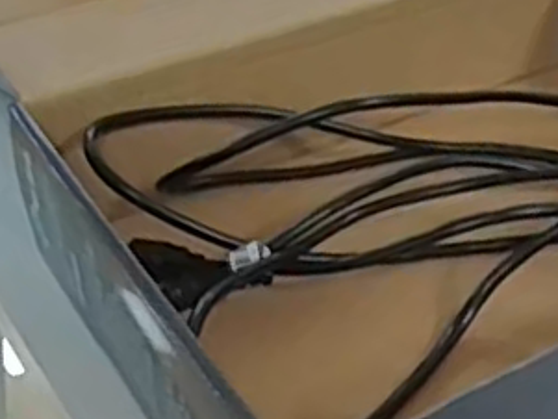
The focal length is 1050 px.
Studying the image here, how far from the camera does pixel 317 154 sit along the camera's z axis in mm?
556

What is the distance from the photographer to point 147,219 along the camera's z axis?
1.679 feet

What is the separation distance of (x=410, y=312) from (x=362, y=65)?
0.516ft

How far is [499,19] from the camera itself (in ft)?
1.919

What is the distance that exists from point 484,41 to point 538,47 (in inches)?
1.58

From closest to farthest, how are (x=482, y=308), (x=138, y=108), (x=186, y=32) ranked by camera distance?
(x=482, y=308), (x=138, y=108), (x=186, y=32)

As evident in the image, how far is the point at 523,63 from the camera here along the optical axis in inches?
23.84

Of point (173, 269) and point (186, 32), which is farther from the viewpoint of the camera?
point (186, 32)

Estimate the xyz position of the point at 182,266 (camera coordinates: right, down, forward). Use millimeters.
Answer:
(-42, 25, 462)

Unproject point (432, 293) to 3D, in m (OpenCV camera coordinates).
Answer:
(0.067, 0.037, 0.460)

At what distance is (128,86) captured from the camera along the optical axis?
0.481 metres

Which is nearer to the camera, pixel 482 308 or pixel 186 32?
pixel 482 308

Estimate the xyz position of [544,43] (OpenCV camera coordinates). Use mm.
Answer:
(155, -97, 608)

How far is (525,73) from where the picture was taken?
1.994 feet

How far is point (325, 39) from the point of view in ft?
1.747

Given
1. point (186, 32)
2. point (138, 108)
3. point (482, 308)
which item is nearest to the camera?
point (482, 308)

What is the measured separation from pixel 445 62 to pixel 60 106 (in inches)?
8.96

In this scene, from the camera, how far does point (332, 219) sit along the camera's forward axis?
0.456m

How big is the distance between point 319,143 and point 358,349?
0.484 ft

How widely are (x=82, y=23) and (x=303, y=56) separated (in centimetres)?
18.7

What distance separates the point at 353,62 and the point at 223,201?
0.331 ft

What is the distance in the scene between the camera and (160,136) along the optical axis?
500 millimetres

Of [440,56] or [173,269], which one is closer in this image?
[173,269]
